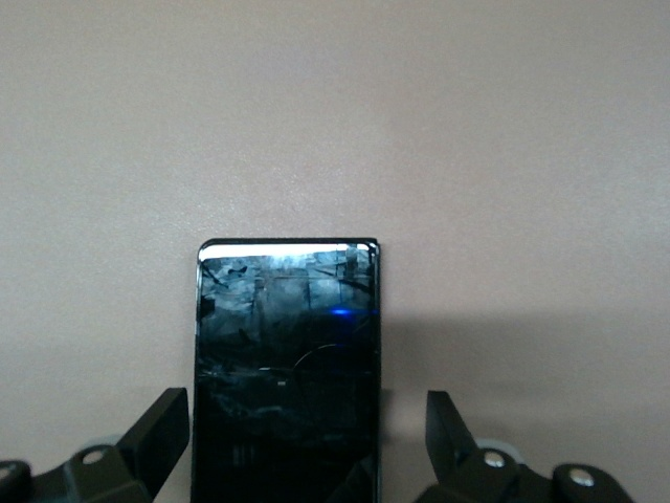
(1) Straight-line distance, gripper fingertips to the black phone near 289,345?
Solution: About 1.1 inches from the black phone near 289,345.
